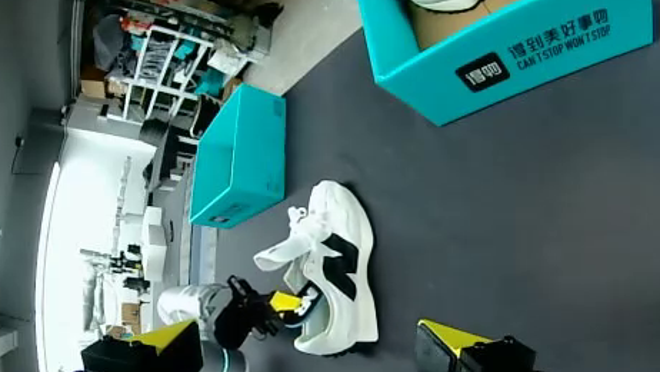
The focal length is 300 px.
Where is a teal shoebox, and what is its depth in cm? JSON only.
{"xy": [526, 49], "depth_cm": 21.8}
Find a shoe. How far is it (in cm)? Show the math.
Position in the image: (330, 242)
Edges: (296, 207), (358, 341)
Size in pixels = √((358 - 296)² + (341 - 207)²) = 148 px
True size ≈ 23.5 cm
Distance from the camera = focal length · true size / size in pixels = 300 · 23.5 / 148 = 47.6 cm
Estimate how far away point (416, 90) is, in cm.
32.0
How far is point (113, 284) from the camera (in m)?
3.697
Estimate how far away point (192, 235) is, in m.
1.449
